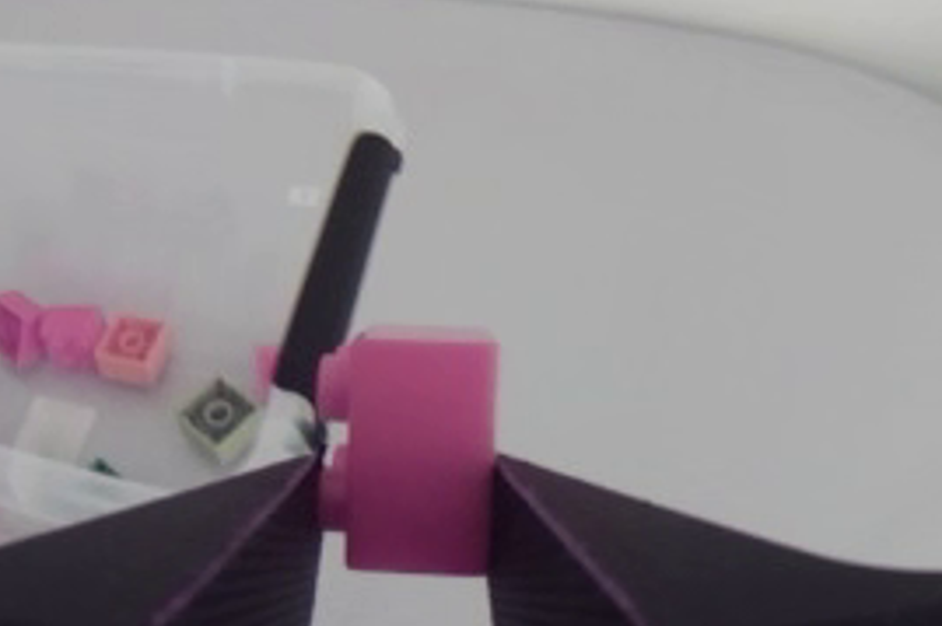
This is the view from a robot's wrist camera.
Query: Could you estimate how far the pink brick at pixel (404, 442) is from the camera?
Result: 11 cm.
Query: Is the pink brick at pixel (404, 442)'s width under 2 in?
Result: Yes.
